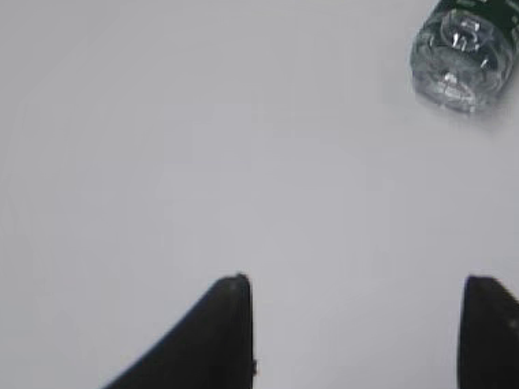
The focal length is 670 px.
Operator: In this picture, how far from the camera is the bottle near column 486, row 12? Reply in plain English.
Robot: 379 mm or so.
Operator: Which side of the fingers is the bottle near column 486, row 12 on, and how far over? Reply in plain English.
Robot: Around 79 mm right.
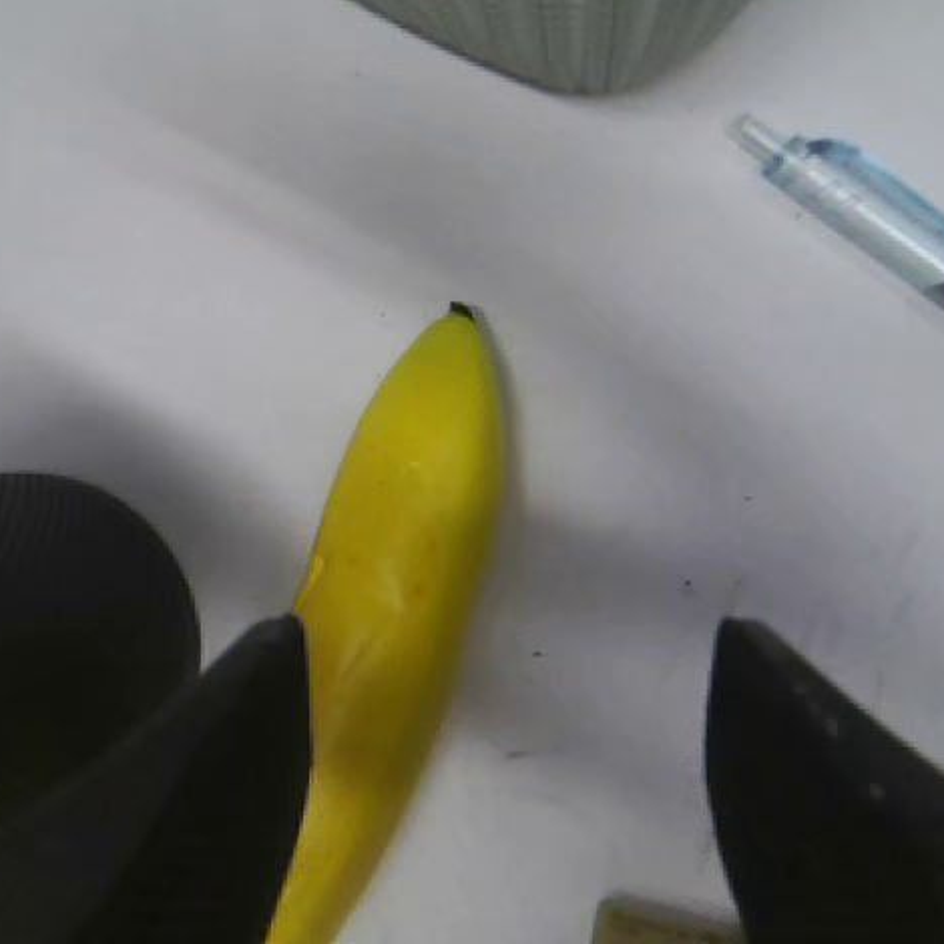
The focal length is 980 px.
Operator: In this picture, how far from the camera is the banana near column 412, row 523? Reply in plain English.
Robot: 186 mm or so.
Operator: Which side of the fingers is the pen holder near column 3, row 625 on, and how far over? Reply in plain English.
Robot: Around 71 mm left.
